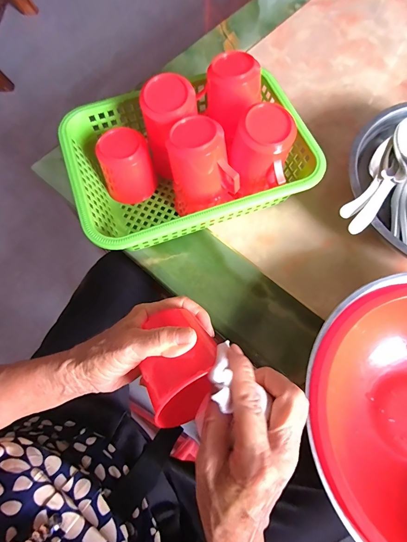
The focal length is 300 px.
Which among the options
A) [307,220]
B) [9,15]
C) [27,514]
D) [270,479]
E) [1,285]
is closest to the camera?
[270,479]

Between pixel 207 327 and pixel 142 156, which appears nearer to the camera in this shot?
pixel 207 327

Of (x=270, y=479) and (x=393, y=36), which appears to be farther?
(x=393, y=36)

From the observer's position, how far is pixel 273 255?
1.348 feet

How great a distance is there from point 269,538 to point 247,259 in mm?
336

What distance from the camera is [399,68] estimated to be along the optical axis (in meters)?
0.538

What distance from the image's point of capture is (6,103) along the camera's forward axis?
118.2 centimetres

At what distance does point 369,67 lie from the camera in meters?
0.541

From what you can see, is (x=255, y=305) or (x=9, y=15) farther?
(x=9, y=15)

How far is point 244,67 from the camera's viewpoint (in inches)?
14.09

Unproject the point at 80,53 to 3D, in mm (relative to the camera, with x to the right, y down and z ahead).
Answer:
(-549, -972, 1350)

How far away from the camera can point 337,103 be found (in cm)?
51.4

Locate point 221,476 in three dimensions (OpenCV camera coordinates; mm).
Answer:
(12, 139, 204)

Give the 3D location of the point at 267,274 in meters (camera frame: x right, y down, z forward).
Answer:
(0.085, 0.005, 0.400)

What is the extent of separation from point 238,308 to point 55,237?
738 millimetres

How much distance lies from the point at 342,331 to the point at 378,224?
5.65 inches

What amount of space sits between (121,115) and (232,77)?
0.531ft

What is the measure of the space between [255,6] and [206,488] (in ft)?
2.597

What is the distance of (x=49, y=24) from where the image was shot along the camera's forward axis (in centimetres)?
135.1

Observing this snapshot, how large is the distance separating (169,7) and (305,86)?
1.283m

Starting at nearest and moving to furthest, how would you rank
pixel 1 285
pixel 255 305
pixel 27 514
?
pixel 27 514, pixel 255 305, pixel 1 285

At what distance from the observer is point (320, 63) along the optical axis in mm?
544

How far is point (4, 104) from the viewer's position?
1.175m
